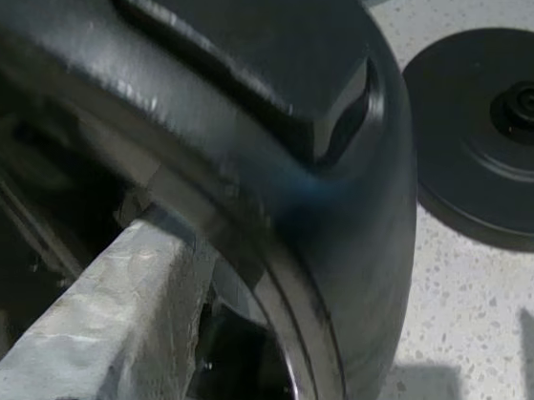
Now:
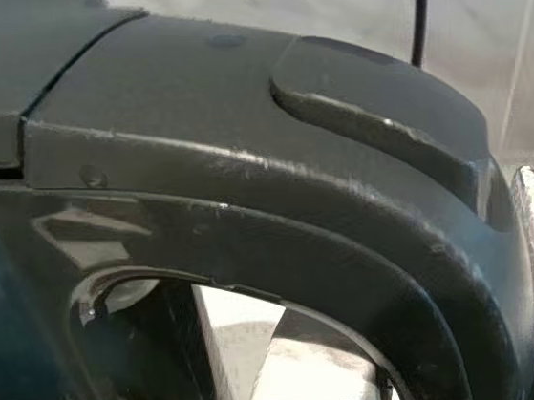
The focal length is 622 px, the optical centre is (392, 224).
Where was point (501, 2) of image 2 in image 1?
out of view
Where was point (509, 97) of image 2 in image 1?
out of view
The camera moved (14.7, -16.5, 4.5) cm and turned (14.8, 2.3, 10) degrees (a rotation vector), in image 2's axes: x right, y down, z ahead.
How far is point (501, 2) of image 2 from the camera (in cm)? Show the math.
Same point in image 1: out of view, so can't triangulate
Depth by eye ≈ 41.0 cm
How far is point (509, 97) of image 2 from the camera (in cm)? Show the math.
Same point in image 1: out of view, so can't triangulate
Depth by eye ≈ 45.9 cm
